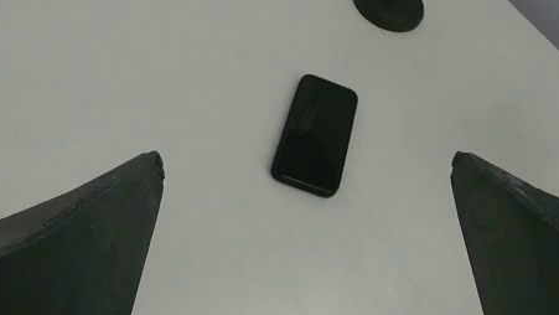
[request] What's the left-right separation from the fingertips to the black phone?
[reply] Right: 0.6 cm
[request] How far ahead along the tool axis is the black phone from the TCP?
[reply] Roughly 23.5 cm
